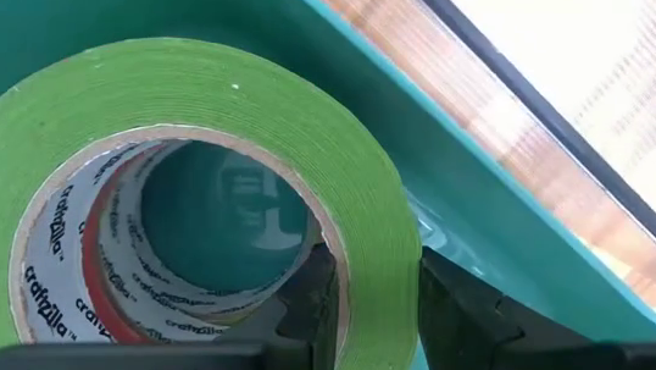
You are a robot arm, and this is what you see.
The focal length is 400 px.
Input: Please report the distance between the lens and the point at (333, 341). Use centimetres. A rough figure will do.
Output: 9 centimetres
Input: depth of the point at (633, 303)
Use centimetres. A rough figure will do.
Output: 11 centimetres
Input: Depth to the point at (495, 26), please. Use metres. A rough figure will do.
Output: 0.17 metres
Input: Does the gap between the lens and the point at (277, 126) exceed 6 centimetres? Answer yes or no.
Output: yes
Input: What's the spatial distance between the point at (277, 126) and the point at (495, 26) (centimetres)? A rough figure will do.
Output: 13 centimetres
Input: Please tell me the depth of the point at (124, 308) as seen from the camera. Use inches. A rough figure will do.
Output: 5 inches
